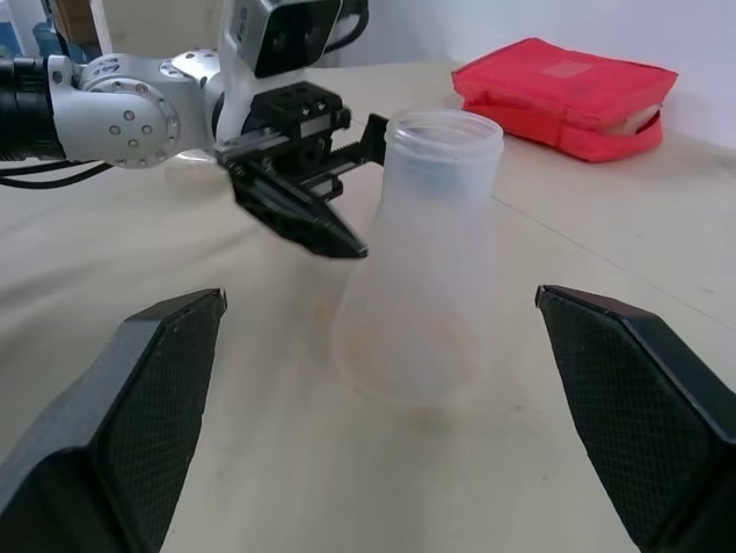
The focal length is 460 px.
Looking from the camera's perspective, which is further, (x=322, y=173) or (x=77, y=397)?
(x=322, y=173)

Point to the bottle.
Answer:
[421,263]

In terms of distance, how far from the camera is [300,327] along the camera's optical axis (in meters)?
0.275

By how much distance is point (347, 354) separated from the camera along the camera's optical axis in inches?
10.23

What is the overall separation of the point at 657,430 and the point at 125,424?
0.242ft

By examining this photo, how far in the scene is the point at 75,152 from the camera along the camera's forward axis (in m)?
0.259

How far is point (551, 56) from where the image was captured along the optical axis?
661 millimetres

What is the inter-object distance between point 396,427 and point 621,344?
166mm

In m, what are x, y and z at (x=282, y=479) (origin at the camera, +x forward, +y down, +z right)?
(0.199, 0.089, -0.038)

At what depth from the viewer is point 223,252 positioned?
33.9cm

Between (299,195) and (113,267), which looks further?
(113,267)

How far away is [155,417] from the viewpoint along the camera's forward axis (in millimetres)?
66

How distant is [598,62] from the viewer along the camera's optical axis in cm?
63.4

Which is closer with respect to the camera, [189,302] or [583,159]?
[189,302]

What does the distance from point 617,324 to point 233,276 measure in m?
0.275

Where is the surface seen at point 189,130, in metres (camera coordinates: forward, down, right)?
(0.283, -0.092, -0.112)

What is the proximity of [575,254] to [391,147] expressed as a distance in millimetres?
243

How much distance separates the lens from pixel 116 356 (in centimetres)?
6.6
